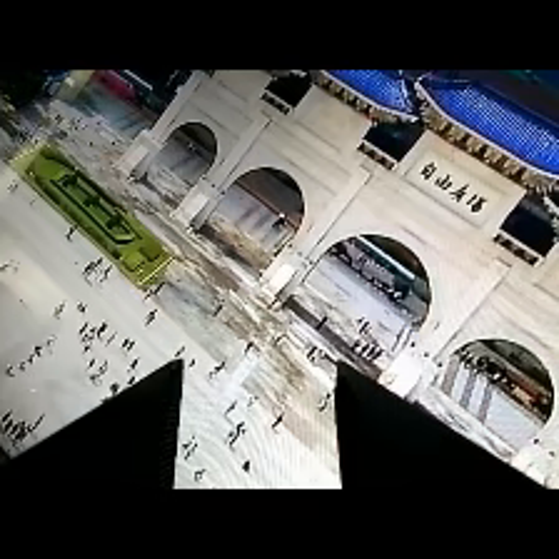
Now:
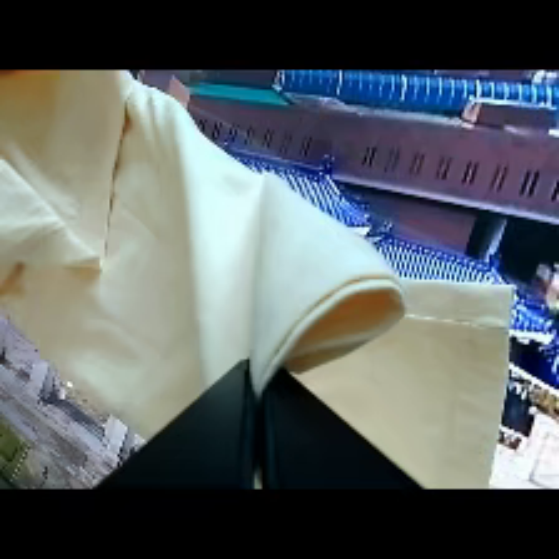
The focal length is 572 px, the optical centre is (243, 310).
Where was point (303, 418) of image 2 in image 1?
on the gripper
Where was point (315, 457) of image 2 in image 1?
on the gripper
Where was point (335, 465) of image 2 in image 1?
on the gripper
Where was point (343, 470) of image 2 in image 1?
on the gripper
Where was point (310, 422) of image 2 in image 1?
on the gripper
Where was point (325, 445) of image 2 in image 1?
on the gripper
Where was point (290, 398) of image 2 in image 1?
on the gripper
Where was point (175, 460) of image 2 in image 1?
on the gripper
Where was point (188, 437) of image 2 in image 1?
on the gripper
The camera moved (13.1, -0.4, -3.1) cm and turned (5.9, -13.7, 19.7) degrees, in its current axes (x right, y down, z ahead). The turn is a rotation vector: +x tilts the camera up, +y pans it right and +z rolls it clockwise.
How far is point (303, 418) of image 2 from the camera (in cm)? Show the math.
Match in image 1: it moves with the camera, so can't triangulate
Depth ≈ 12.5 cm
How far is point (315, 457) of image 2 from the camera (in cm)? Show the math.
Match in image 1: it moves with the camera, so can't triangulate
Depth ≈ 10.8 cm
